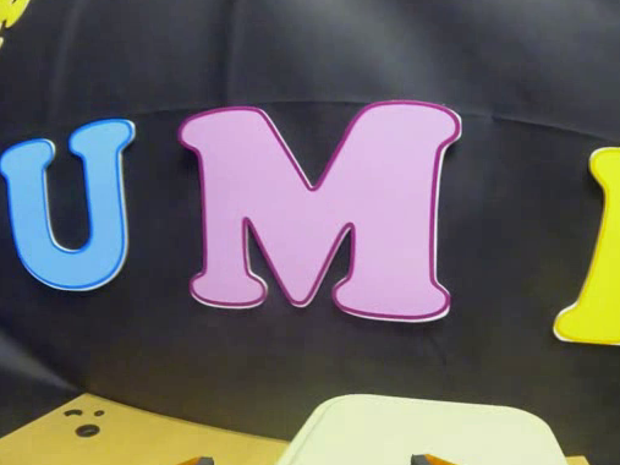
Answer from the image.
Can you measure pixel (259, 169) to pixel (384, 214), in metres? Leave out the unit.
0.161
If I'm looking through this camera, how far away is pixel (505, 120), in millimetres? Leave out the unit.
397
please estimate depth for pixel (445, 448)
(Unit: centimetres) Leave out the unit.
22.4
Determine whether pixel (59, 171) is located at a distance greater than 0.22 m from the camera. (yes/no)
Yes.
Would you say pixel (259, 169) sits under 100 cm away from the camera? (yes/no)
Yes.
